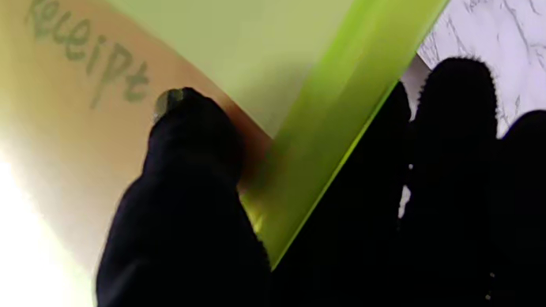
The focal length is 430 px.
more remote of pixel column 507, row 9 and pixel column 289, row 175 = pixel column 507, row 9
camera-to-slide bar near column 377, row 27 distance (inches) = 4
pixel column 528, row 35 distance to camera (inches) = 13
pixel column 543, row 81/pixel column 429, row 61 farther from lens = pixel column 429, row 61
